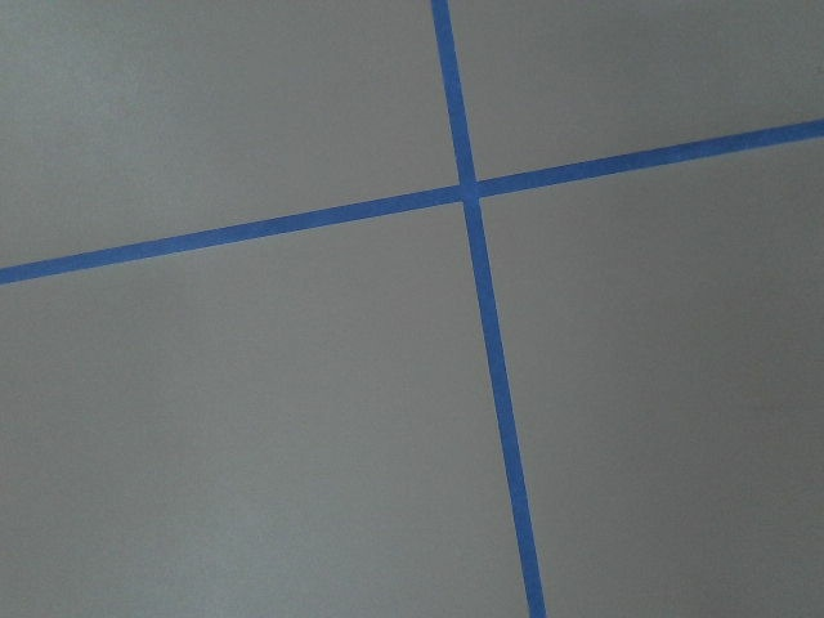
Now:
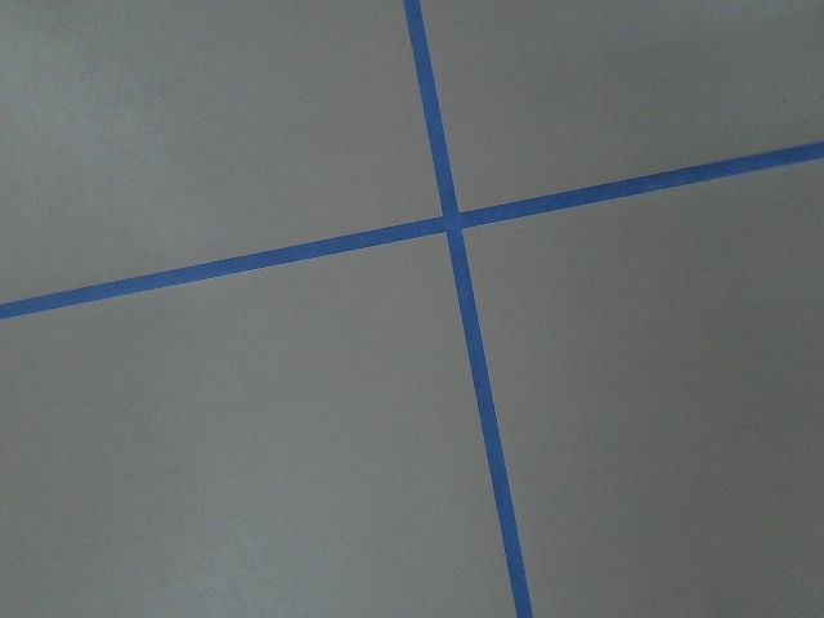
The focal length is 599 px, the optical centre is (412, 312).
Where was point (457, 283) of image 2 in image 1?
[473, 255]
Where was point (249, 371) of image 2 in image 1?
[254, 343]
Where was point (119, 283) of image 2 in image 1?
[119, 249]
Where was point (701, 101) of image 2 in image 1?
[731, 68]
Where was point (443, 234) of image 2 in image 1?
[459, 204]
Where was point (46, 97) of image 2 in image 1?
[45, 52]
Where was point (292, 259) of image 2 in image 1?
[301, 227]
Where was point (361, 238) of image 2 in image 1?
[373, 206]
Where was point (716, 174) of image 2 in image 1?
[745, 145]
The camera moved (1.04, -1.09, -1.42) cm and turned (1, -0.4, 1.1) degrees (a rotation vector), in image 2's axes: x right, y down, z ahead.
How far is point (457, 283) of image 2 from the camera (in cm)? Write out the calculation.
In image 1: (473, 255)
Lens distortion: small
With the camera's turn undone = (473, 255) rotated by (-1, 0.4, -1.1) degrees = (476, 264)
Shift in x = 476 − 457 = 19 px
Pixels from centre = 476 − 412 = 64 px
Depth = (focal length × move right − pixels from centre × move ahead) / shift = (599 × 1.04 − 64 × (-1.42)) / 19 = (622.96 − (-90.88)) / 19 = 713.84 / 19 = 37.6 cm
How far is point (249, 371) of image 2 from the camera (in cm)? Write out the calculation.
In image 1: (254, 343)
Lens distortion: small
With the camera's turn undone = (254, 343) rotated by (-1, 0.4, -1.1) degrees = (259, 356)
Shift in y = 356 − 371 = -15 px
Pixels from centre = 356 − 312 = 44 px
Depth = (focal length × move down − pixels from centre × move ahead) / shift = (599 × (-1.09) − 44 × (-1.42)) / (-15) = (-652.91 − (-62.48)) / (-15) = -590.43 / (-15) = 39.4 cm
